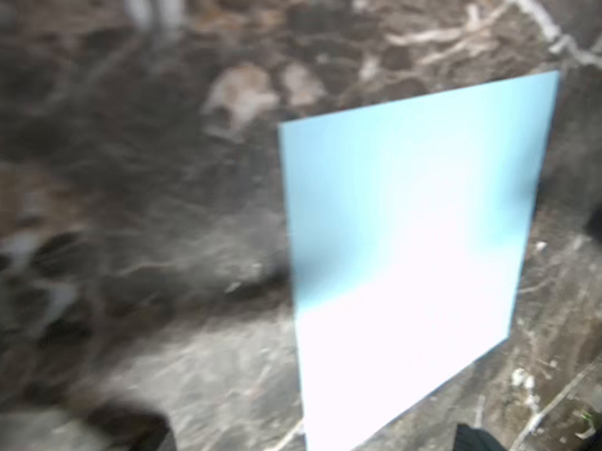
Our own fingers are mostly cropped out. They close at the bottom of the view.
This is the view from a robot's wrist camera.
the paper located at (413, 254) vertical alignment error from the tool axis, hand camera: up 2.5 centimeters
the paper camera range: 12.7 centimeters
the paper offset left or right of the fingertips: right 3.4 centimeters
